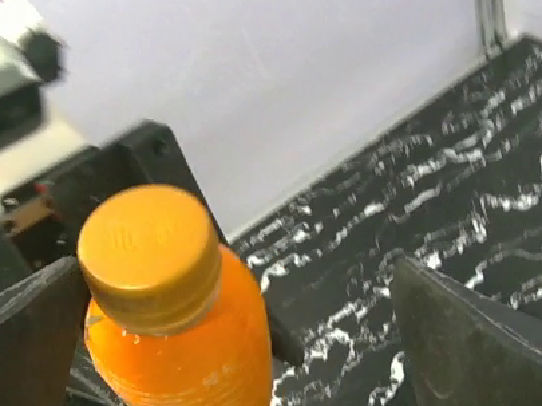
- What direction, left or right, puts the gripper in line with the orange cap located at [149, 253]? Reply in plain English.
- The answer is left.
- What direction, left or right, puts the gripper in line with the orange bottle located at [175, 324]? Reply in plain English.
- The answer is left.
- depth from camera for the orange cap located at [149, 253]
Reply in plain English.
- Somewhere near 14 centimeters.
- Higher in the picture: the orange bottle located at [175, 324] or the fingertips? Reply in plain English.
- In the picture, the fingertips appear higher than the orange bottle located at [175, 324].
